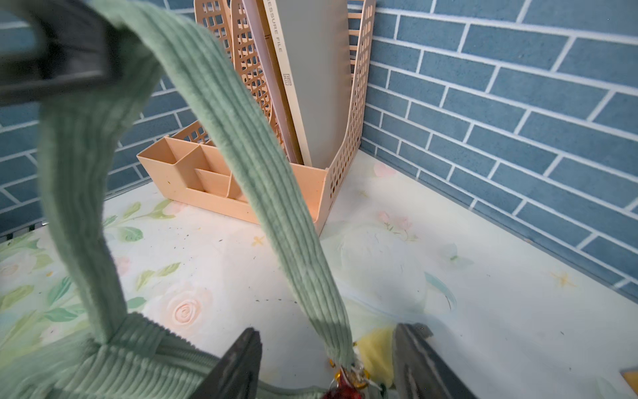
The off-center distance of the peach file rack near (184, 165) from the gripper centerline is 238 mm left.
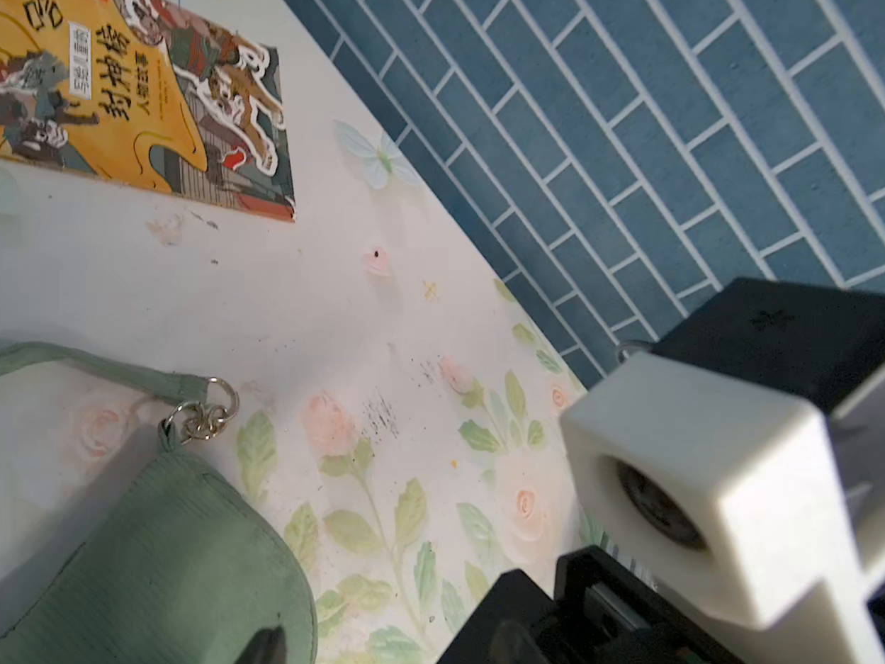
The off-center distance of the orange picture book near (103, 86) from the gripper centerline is 206 mm left.
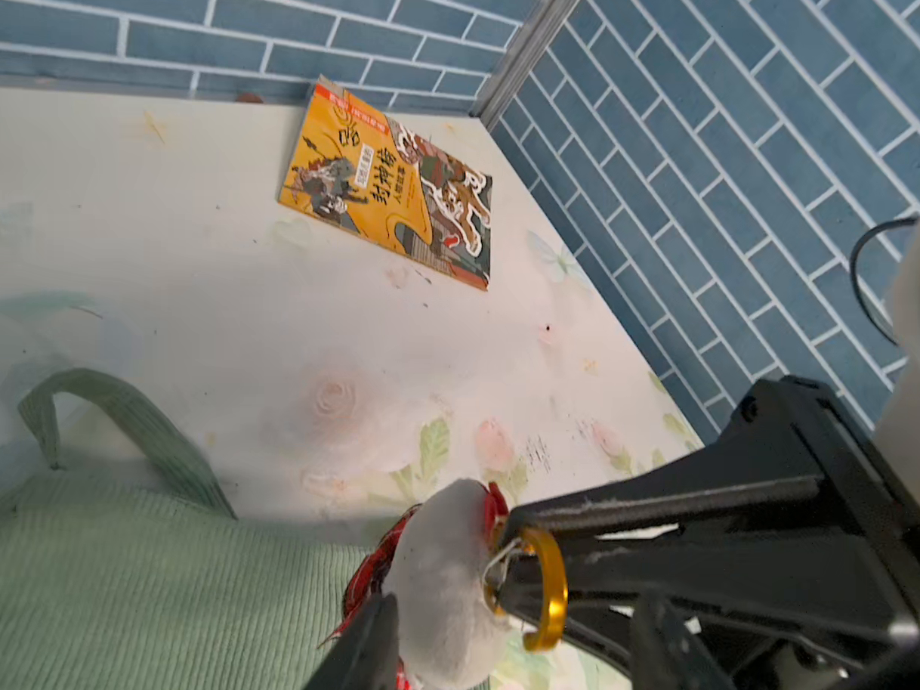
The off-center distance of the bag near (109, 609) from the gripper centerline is 210 mm left.
